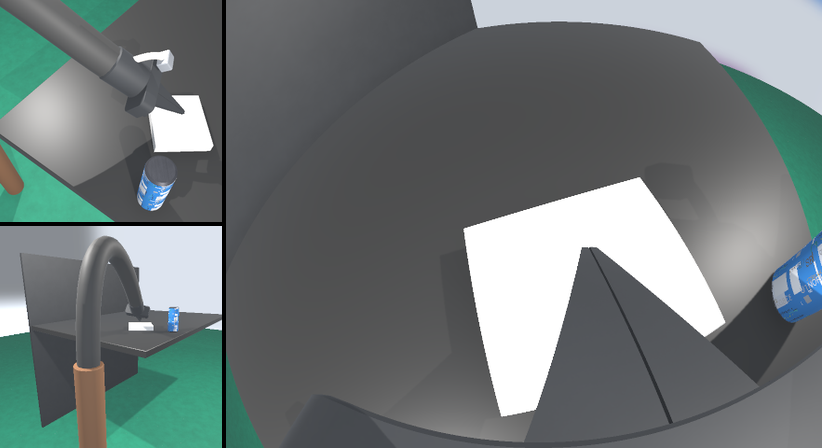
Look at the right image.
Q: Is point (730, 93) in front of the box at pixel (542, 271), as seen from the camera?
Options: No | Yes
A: No
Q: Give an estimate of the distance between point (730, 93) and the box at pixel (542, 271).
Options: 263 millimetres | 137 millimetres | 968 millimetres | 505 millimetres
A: 505 millimetres
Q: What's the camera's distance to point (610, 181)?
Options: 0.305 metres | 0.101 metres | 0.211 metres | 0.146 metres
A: 0.211 metres
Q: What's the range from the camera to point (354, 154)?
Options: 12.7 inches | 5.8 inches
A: 12.7 inches
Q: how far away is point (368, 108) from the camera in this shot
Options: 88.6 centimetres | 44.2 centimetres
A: 44.2 centimetres
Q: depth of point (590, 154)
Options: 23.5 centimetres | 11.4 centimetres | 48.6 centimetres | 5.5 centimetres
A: 23.5 centimetres
